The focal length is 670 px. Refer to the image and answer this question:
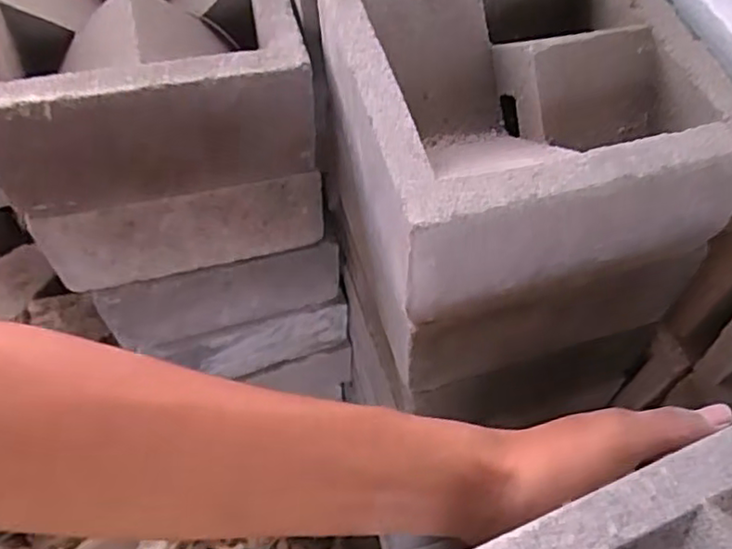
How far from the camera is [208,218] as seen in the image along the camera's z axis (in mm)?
506

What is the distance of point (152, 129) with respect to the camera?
16.68 inches

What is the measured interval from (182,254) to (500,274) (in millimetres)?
284

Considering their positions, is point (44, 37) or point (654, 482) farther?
point (44, 37)

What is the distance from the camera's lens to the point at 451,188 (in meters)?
0.306

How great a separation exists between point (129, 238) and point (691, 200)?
379 millimetres

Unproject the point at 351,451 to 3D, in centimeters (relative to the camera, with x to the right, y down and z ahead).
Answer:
(-0.6, 7.4, 28.7)

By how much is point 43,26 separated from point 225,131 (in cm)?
14.2

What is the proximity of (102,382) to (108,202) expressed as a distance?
22.3cm

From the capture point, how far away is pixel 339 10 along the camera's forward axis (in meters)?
0.367

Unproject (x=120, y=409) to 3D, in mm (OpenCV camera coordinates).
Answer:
(-96, 53, 274)

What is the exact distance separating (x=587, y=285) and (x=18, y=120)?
0.344 metres

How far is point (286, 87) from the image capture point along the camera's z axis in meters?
0.418

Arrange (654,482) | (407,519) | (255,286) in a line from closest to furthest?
(654,482)
(407,519)
(255,286)

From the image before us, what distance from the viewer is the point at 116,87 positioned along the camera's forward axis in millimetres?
394

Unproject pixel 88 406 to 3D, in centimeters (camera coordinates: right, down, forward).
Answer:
(-10.7, 5.1, 27.2)

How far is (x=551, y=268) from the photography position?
1.187 ft

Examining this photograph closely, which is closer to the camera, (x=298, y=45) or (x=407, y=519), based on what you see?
(x=407, y=519)

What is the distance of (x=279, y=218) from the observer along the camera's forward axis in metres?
0.529

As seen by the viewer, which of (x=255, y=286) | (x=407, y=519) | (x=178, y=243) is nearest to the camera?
(x=407, y=519)

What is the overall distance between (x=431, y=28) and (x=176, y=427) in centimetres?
27.1

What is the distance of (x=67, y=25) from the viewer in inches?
17.83

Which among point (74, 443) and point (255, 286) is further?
point (255, 286)
